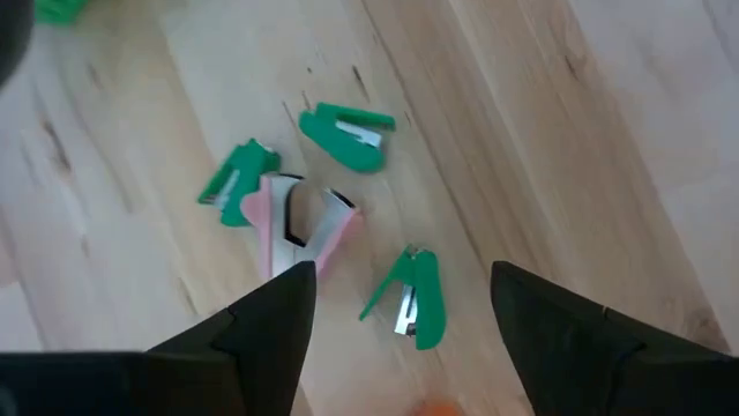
> What distance lies between the pink remover at <277, 232> and the tips of the gripper in mm?
72 millimeters.
